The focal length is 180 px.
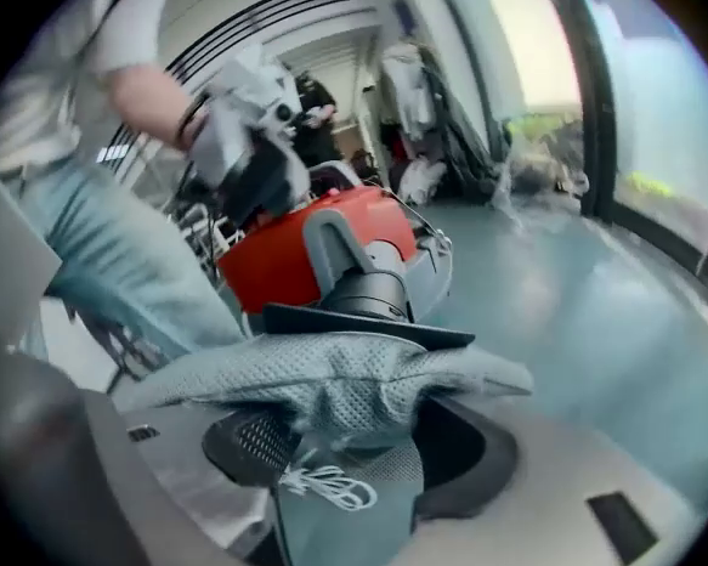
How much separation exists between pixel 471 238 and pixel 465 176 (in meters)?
0.681

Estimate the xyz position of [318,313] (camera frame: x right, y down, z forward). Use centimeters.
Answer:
(-1.5, 1.3, 7.6)

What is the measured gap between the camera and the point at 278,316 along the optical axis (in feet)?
0.258

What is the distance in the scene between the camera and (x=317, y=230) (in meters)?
0.112

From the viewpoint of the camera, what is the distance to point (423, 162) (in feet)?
4.305

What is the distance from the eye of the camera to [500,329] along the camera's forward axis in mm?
378

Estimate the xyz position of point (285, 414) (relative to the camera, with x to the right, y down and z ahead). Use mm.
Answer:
(-29, 56, 65)

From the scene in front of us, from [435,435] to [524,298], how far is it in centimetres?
58.1

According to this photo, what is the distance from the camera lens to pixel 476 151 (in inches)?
37.02

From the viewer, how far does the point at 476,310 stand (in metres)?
0.456

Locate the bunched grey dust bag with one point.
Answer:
(334,384)

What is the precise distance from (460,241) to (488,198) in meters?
0.606

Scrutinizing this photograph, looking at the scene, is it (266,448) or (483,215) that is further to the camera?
(483,215)

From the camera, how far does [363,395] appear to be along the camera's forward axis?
0.234ft

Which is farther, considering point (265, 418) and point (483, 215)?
point (483, 215)

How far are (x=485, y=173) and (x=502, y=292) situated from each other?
1.034 meters

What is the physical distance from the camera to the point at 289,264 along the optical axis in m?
0.134

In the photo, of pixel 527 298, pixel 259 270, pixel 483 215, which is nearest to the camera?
pixel 259 270
